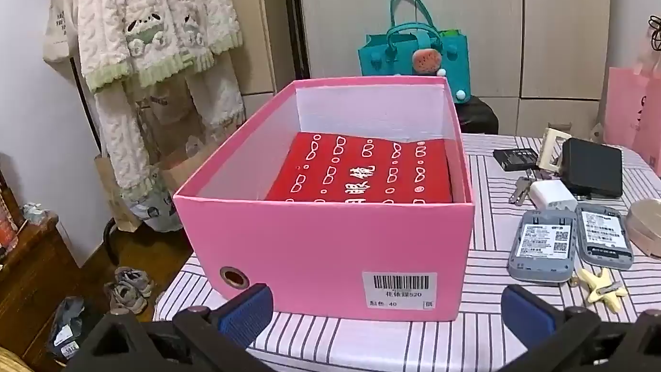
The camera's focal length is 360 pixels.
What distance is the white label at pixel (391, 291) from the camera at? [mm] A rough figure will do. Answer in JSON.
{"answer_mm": 246}
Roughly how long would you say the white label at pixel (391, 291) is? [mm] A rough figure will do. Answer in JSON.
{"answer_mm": 51}
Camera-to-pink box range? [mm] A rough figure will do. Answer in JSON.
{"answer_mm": 231}
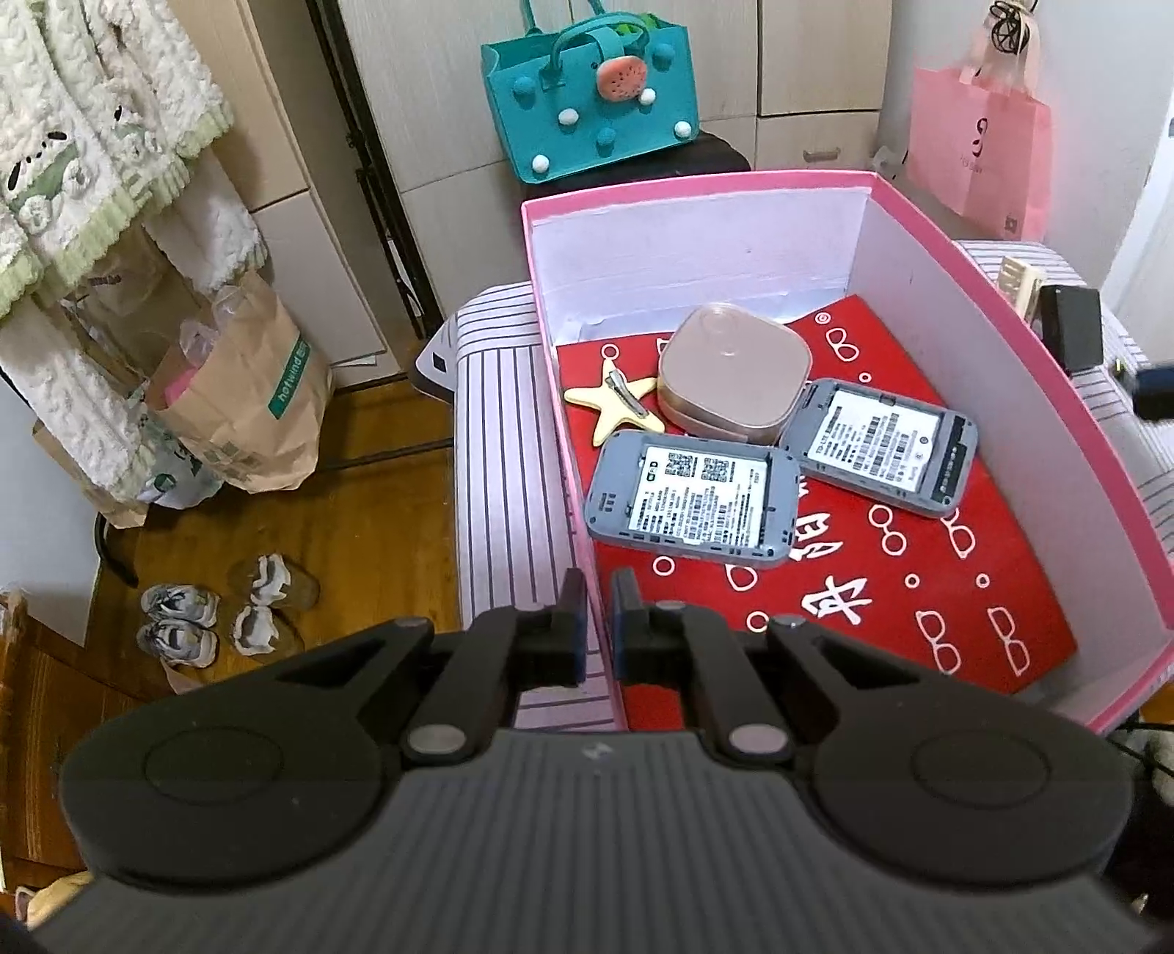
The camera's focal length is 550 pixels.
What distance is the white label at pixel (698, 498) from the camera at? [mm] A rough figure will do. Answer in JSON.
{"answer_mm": 255}
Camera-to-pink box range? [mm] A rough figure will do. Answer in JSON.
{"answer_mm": 290}
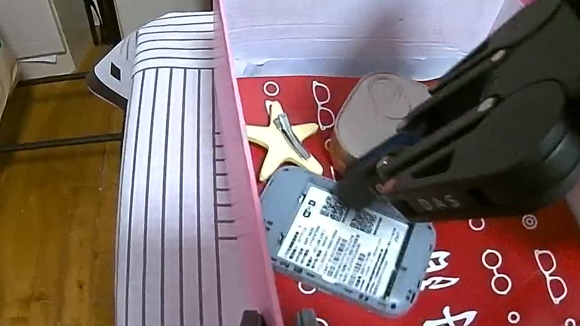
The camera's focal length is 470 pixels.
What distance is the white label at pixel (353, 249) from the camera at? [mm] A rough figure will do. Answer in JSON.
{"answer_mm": 245}
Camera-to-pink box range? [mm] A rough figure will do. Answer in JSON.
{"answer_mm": 272}
